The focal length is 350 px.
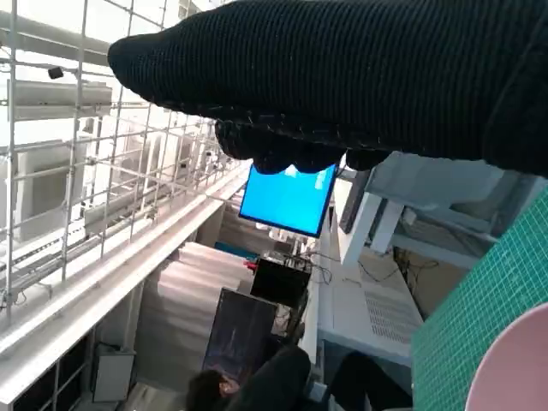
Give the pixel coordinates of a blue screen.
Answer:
(287, 199)

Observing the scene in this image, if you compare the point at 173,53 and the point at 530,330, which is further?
the point at 530,330

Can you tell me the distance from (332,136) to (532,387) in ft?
0.818

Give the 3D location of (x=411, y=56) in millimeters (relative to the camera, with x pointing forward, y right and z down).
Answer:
(59, 24, -25)

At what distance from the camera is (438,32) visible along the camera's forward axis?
0.057 meters

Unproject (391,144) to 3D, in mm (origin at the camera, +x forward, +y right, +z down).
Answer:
(66, 23, -12)

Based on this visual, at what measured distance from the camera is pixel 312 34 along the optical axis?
6.4cm

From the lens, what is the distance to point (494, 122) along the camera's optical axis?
0.056m

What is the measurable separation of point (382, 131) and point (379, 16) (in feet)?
0.065

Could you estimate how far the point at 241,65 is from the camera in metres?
0.068

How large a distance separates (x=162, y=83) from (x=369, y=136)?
0.046 metres

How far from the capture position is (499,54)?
53 mm

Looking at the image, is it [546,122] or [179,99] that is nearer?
[546,122]

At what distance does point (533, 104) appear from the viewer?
0.171 feet

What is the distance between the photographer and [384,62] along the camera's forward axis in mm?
61

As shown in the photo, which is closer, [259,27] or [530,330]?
[259,27]

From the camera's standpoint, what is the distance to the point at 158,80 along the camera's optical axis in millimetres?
76
